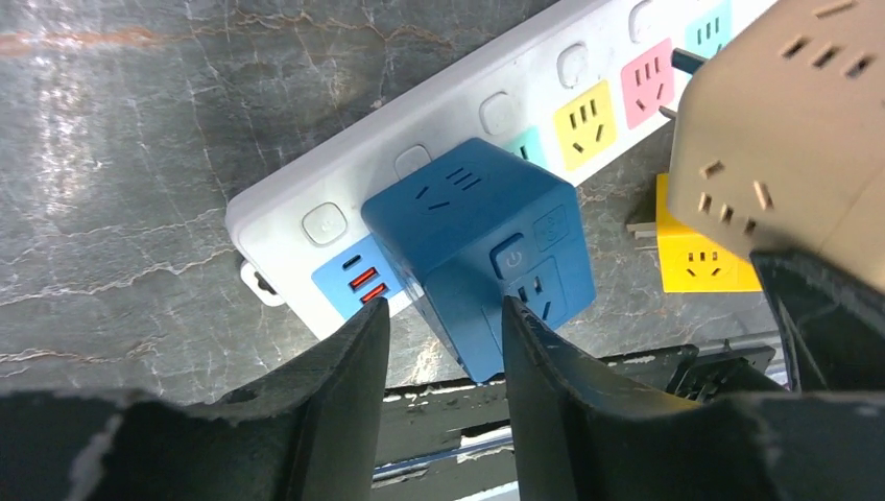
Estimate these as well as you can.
If a photographer sorted just the blue cube adapter at (470, 231) and the yellow plug at (700, 262) into near and far layers, would the blue cube adapter at (470, 231) go in the foreground or the background? Answer: the foreground
If the camera fired its flash, would the yellow plug at (700, 262) catch less of that light than the gold dragon at (794, 125)? Answer: yes
Does the blue cube adapter at (470, 231) fail to be farther from the lens than the gold dragon at (794, 125)? Answer: no
Say the yellow plug at (700, 262) is blown rightward. Does it drift toward the middle or the edge of the image? Answer: the edge
Would denying that the blue cube adapter at (470, 231) is to the left of the gold dragon at (794, 125) be a mistake? Answer: yes
